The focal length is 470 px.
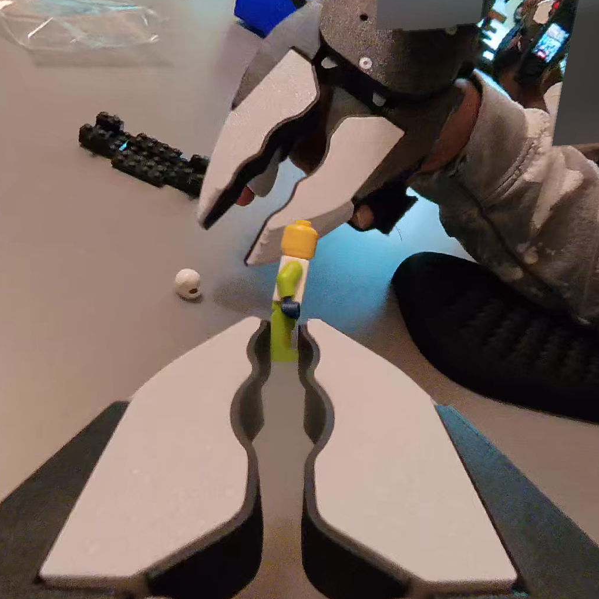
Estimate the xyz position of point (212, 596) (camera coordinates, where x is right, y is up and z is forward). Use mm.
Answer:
(-14, -46, 67)

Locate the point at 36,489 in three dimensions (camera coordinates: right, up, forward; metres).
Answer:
(-0.042, -0.030, 0.070)

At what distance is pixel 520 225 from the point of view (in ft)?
1.041

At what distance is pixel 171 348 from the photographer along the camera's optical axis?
0.716 feet

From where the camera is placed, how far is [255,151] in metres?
0.233

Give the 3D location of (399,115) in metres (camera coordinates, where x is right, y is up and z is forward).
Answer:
(0.045, 0.083, 0.233)

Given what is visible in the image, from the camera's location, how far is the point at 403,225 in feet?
1.381

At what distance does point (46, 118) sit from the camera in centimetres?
31.7

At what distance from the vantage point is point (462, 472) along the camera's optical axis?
0.254 ft

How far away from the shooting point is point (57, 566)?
0.059 metres

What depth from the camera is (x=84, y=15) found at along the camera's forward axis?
41.5cm

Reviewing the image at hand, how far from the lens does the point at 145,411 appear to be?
88 mm
